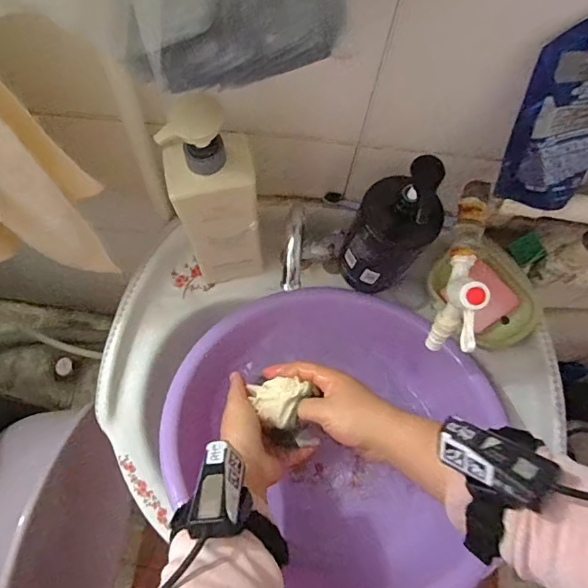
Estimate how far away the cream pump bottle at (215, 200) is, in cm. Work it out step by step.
Endpoints: (190, 94), (236, 279)
True span ~ 18.9 cm
Span in the image = sqrt((236 - 190)**2 + (279 - 94)**2) = 191 px
Focal length ~ 480 px
Distance from the camera = focal length * true span / span in the image = 480 * 18.9 / 191 = 47.5 cm
